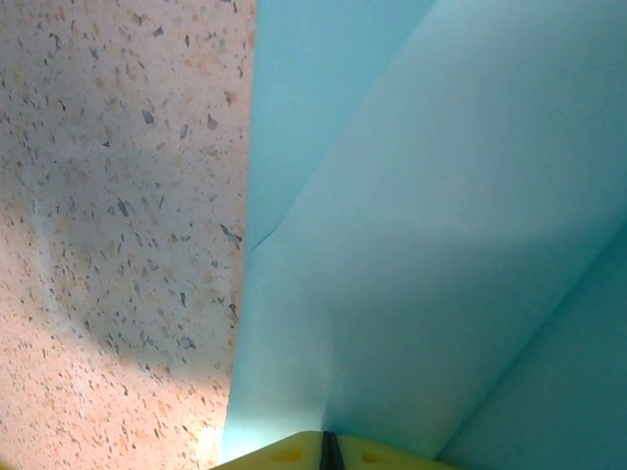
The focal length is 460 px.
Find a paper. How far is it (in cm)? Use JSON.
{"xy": [520, 123], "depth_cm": 5.7}
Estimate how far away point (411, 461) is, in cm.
7.4
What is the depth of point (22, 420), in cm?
21.9
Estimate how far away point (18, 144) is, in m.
0.144
